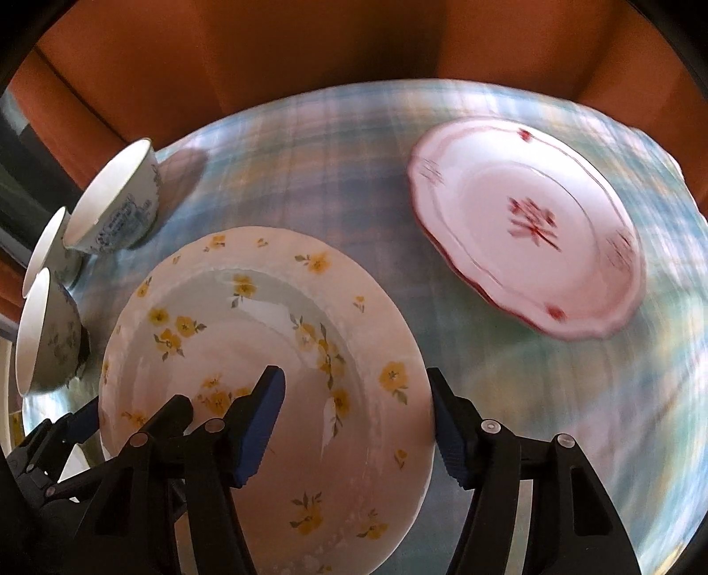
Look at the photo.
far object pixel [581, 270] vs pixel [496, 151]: Pixel [496, 151]
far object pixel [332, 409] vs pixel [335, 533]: Pixel [332, 409]
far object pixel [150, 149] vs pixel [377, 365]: Pixel [150, 149]
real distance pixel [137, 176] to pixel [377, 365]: 8.4 inches
